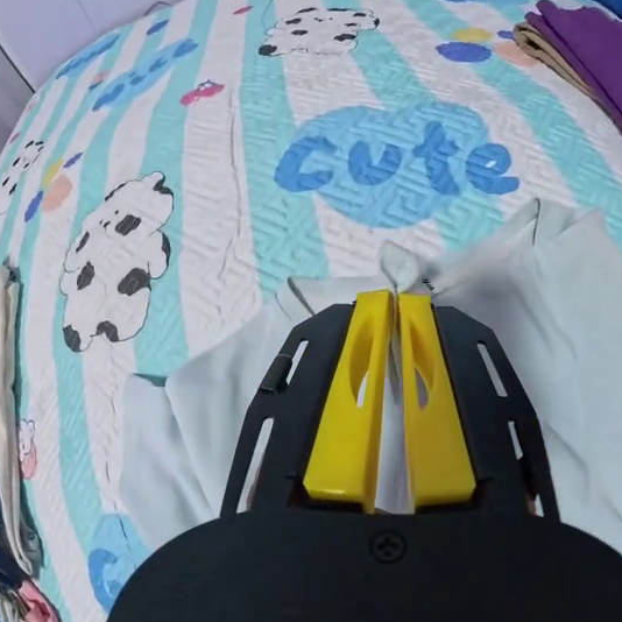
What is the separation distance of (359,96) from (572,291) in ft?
0.964

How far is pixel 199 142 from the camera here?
348 mm

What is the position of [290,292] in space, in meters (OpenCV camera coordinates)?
(-0.016, -0.014, 0.255)

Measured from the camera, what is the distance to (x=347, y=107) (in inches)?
12.11

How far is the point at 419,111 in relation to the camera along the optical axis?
11.07 inches

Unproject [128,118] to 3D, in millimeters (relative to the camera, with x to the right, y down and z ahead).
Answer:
(-301, -283, 428)

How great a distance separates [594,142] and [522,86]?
0.110 meters

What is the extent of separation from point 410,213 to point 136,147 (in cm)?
37.5

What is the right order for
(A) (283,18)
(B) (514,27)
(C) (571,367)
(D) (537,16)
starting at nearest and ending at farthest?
(C) (571,367) < (D) (537,16) < (B) (514,27) < (A) (283,18)

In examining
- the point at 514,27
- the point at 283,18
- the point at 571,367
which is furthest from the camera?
the point at 283,18

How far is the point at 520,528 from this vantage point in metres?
0.043

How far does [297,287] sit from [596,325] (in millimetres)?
233

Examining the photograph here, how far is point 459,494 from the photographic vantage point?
58 mm

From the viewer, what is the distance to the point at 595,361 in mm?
172

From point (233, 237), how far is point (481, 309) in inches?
8.45

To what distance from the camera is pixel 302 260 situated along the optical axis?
0.859 feet

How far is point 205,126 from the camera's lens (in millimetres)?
357

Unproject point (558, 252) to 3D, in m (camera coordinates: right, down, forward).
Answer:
(0.189, -0.046, 0.201)

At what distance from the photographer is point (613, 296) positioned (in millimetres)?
178

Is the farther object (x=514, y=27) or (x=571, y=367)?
(x=514, y=27)

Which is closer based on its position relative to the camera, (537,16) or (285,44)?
(537,16)

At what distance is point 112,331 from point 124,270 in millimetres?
61
